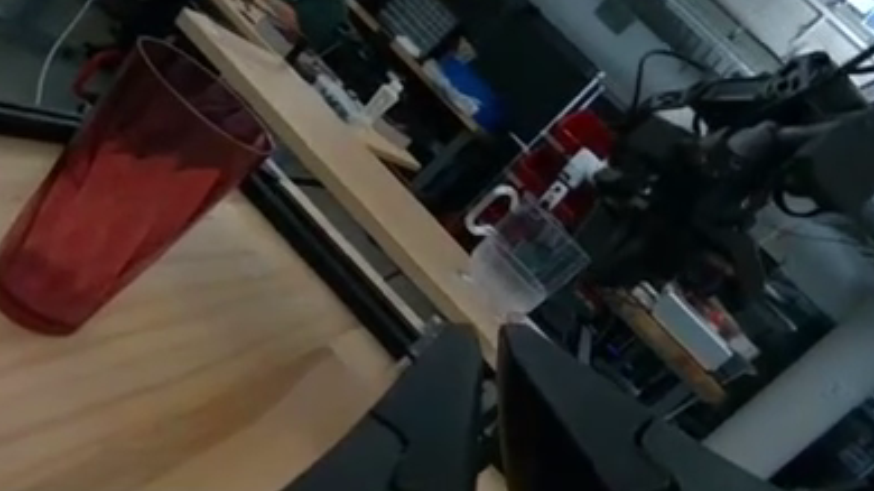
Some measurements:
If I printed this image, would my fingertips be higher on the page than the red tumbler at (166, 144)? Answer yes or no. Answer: no
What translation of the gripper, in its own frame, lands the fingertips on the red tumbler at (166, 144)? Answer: left 140 mm, down 25 mm, forward 261 mm
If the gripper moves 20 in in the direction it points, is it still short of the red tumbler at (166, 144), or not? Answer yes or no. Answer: no
